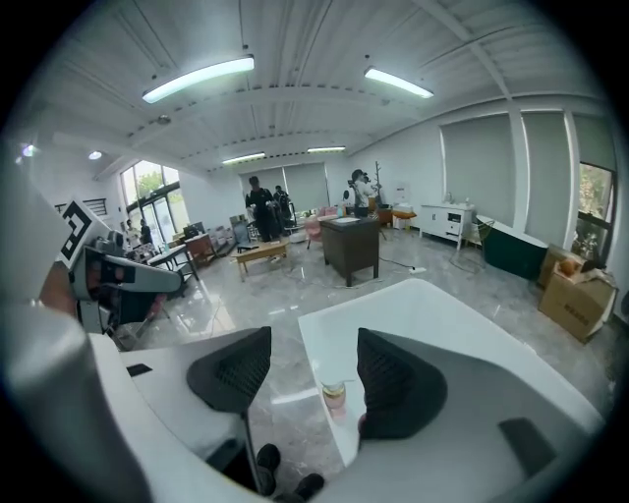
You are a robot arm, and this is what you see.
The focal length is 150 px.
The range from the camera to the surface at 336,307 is sixty-eight centimetres.
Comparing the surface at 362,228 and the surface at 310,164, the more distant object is the surface at 310,164.
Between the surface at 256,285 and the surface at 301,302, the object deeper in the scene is the surface at 256,285.
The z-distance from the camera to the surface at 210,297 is one hundred ninety-eight centimetres.
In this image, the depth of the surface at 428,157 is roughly two hundred sixty-nine centimetres.
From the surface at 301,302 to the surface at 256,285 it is ninety-one centimetres.
